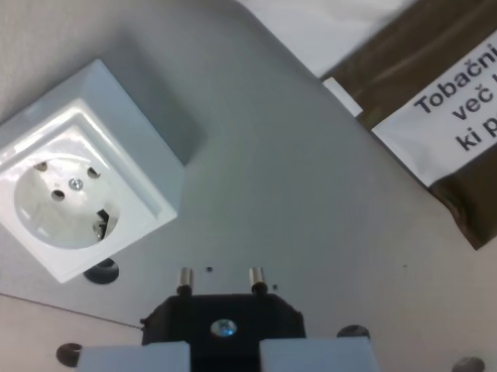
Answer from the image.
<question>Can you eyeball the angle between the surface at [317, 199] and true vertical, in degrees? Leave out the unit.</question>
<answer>90</answer>
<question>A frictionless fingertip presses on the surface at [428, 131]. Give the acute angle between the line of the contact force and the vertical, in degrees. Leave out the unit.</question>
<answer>28</answer>
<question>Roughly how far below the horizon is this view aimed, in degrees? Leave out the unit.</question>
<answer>62</answer>
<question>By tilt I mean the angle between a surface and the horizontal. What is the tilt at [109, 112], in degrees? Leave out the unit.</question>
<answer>89</answer>
